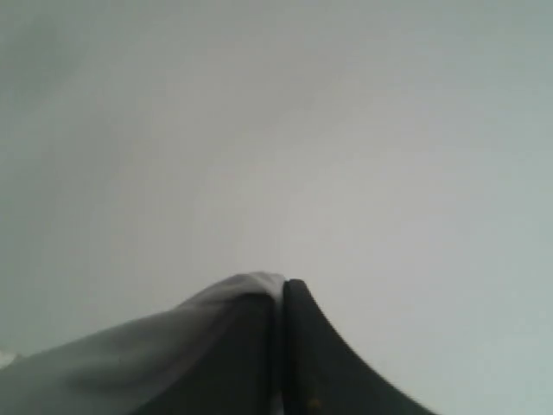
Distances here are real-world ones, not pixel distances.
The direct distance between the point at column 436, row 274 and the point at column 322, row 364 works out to 0.402 m.
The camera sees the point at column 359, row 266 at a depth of 0.446 m.
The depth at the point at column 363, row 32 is 0.502 m.
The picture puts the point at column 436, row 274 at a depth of 0.441 m.
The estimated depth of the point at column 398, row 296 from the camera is 0.438 m.
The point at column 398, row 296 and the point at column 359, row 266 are 0.049 m apart.
